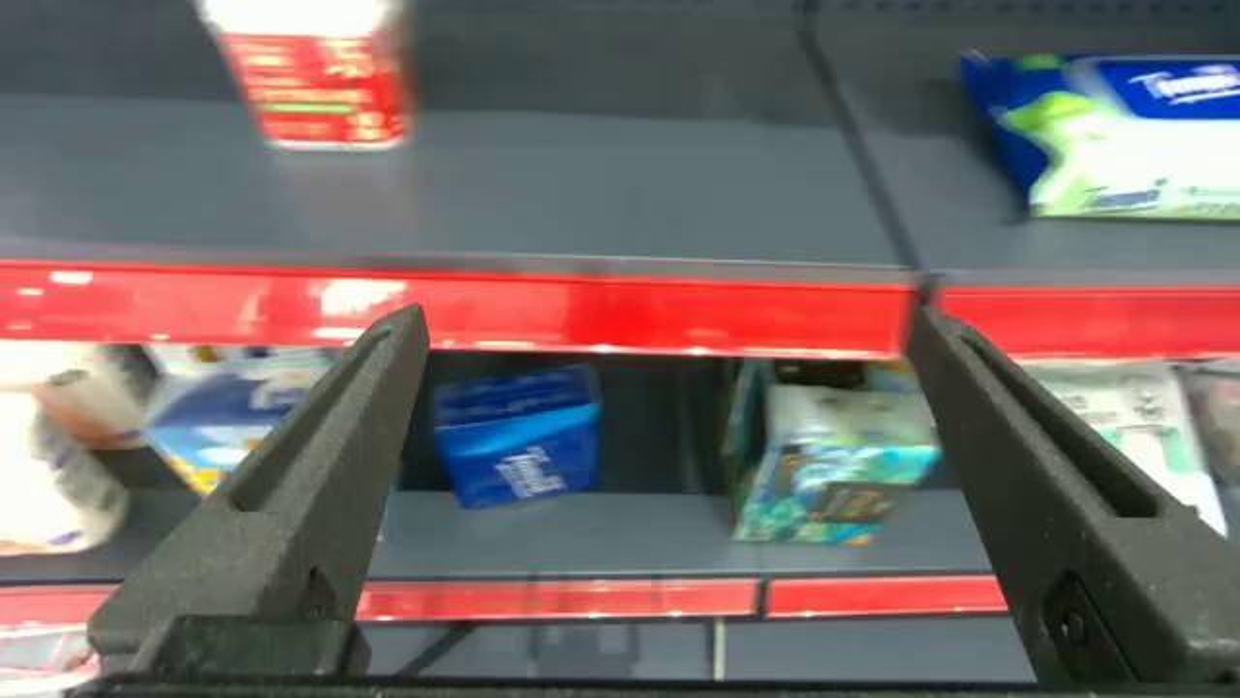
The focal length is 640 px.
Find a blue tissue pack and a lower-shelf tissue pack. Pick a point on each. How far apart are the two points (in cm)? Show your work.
Blue tissue pack: at (514, 423), depth ≈ 55.8 cm
Lower-shelf tissue pack: at (1116, 125), depth ≈ 33.2 cm
Gap in the image plane ≈ 39.7 cm
Depth gap = 55.8 - 33.2 = 22.6 cm
Total distance = √(gap in the image plane² + depth gap²) = √(39.7² + 22.6²) = 45.7 cm
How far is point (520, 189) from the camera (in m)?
0.344
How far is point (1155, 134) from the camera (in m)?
0.330
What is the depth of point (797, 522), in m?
0.614
